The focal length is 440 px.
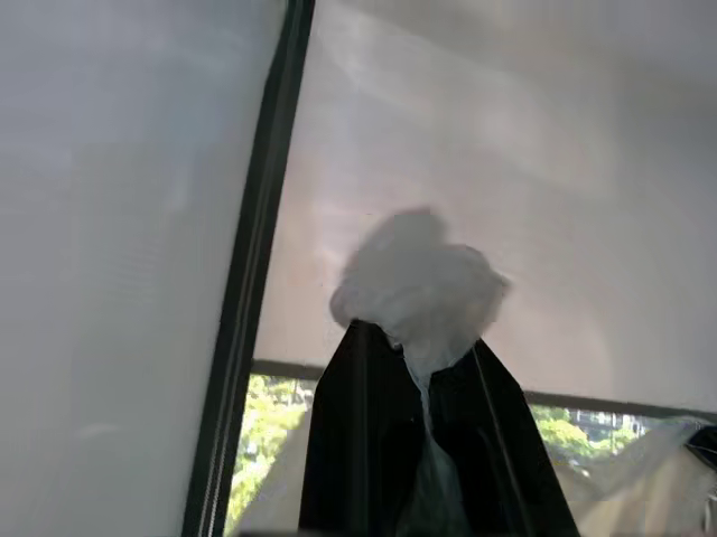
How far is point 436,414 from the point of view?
2.76 inches

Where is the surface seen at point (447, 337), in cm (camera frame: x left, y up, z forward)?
(-1.5, -1.1, 7.7)

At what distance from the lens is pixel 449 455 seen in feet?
0.224

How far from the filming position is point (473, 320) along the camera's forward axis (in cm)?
7.7

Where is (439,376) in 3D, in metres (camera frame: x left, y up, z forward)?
(-0.014, -0.018, 0.074)

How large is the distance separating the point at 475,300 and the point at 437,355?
0.067ft

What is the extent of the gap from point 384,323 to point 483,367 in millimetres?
19

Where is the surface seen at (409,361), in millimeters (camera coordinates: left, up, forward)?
(-9, -16, 77)

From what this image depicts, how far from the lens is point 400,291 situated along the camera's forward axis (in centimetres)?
7.8

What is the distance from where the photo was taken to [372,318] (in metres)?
0.083

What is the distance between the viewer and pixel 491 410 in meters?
0.068

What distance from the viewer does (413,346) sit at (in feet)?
0.254

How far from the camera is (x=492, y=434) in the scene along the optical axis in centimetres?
6.5

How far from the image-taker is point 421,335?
0.077m
